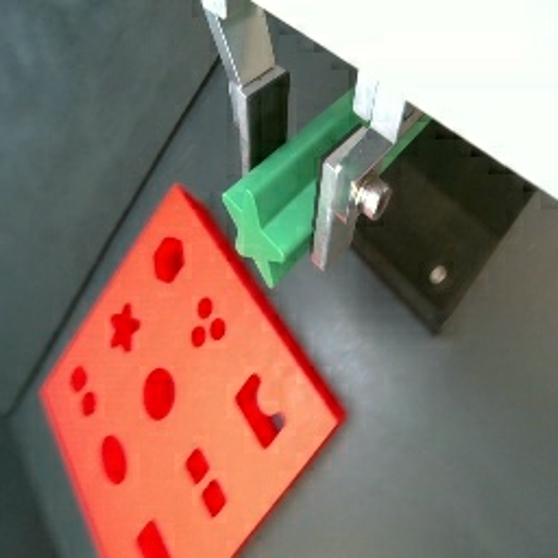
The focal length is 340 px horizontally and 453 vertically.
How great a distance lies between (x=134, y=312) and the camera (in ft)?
1.110

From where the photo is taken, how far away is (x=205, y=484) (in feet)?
0.939

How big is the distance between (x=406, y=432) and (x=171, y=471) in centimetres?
20.4

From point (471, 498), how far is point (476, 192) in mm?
179

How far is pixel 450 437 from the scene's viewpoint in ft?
0.888

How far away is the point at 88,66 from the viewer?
36.7cm

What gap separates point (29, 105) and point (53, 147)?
0.036 m

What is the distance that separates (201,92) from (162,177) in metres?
0.090

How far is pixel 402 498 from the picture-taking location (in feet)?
0.909

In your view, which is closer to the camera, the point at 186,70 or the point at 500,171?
the point at 500,171

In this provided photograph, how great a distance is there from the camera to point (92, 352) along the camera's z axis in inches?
13.84

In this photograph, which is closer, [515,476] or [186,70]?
[515,476]

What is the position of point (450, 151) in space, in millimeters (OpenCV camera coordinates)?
(143, -79, 273)

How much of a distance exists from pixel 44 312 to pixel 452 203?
467 millimetres

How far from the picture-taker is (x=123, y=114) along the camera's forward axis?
388mm

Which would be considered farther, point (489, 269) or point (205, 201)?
point (205, 201)

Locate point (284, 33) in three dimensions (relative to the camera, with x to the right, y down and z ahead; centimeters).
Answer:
(1.3, -20.8, 37.9)

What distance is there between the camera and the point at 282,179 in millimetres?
134

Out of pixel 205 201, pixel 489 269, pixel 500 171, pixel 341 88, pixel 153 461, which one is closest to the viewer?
pixel 500 171

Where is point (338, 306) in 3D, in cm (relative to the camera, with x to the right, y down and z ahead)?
(6.2, 1.7, 31.7)

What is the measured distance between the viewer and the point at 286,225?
0.442 ft

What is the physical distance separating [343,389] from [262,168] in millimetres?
210

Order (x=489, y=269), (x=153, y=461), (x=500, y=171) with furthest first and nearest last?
(x=153, y=461)
(x=489, y=269)
(x=500, y=171)
